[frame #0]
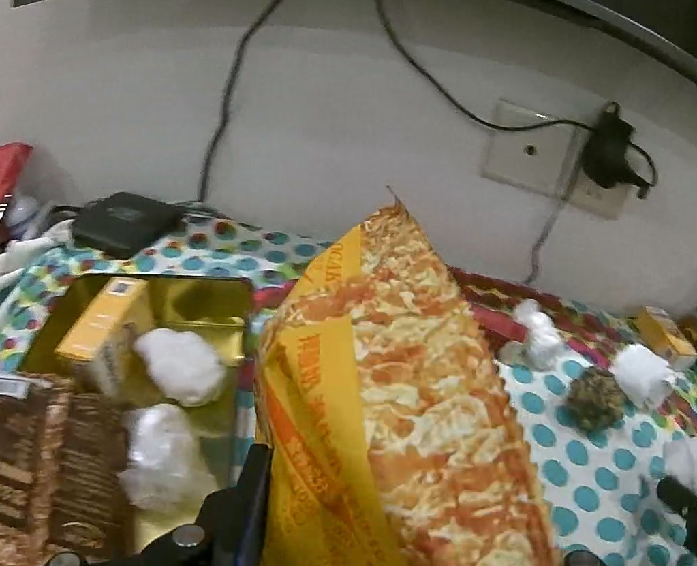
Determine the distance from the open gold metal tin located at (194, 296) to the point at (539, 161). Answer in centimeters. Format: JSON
{"value_cm": 35.7}
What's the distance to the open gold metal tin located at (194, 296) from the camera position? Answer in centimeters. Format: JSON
{"value_cm": 31.5}
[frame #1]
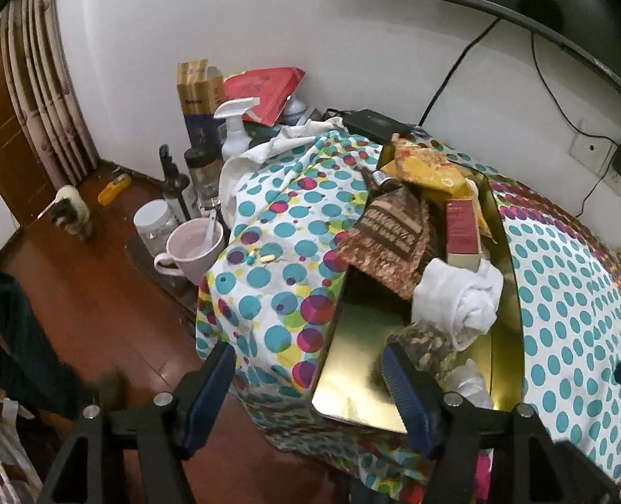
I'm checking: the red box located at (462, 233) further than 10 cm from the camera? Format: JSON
{"value": true}
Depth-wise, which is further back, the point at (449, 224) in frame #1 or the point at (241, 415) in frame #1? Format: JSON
{"value": "point at (241, 415) in frame #1"}
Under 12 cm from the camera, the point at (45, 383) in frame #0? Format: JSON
{"value": false}
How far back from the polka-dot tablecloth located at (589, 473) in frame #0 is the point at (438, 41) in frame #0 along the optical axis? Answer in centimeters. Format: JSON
{"value_cm": 8.5}
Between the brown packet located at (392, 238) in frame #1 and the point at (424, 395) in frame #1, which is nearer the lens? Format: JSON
{"value": "point at (424, 395) in frame #1"}
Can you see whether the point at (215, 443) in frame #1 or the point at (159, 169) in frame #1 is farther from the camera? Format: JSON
{"value": "point at (159, 169) in frame #1"}
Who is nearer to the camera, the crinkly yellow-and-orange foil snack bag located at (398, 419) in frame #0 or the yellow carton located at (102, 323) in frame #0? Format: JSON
{"value": "crinkly yellow-and-orange foil snack bag"}
